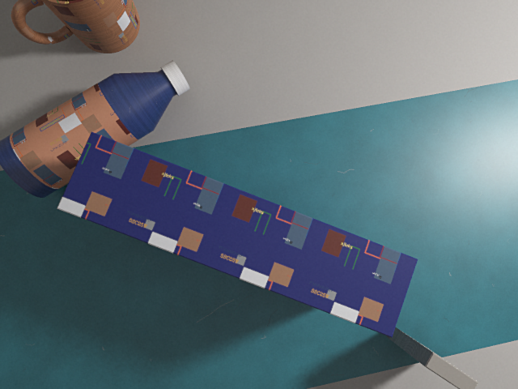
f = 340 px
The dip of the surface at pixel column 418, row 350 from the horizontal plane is 90 deg.
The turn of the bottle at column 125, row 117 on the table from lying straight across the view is 33 deg.
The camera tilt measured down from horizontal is 84 deg.
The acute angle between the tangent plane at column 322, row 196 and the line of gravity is 90 deg.
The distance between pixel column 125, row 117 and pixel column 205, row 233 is 14.2 cm.
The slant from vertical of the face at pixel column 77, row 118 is 90 deg.
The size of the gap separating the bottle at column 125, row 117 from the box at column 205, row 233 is 1.3 cm.
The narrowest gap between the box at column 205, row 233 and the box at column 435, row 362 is 6.0 cm.
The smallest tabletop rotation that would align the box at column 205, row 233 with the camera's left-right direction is 21 deg.
